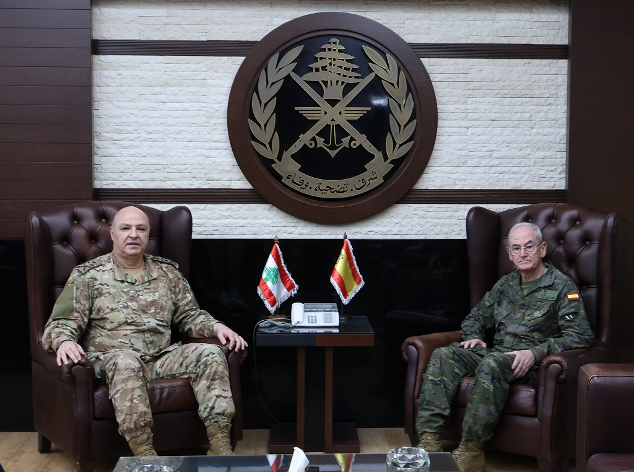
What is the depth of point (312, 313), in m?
3.182
